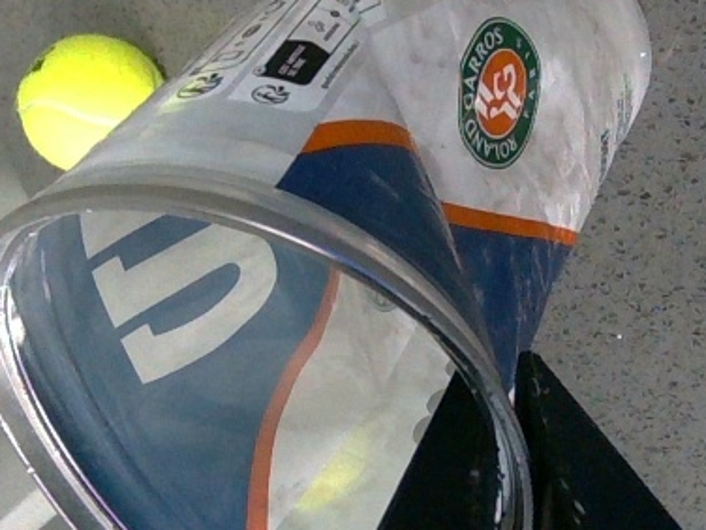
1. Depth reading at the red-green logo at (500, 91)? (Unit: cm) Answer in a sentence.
From where the picture was taken, the red-green logo at (500, 91) is about 13.2 centimetres away.
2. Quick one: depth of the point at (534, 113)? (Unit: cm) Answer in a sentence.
Looking through the camera, the point at (534, 113) is about 14.1 centimetres away.
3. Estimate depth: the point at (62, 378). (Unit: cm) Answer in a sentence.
The range from the camera to the point at (62, 378) is 11.6 centimetres.
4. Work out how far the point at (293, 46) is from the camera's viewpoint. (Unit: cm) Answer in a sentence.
From the look of it, the point at (293, 46) is 10.3 centimetres from the camera.
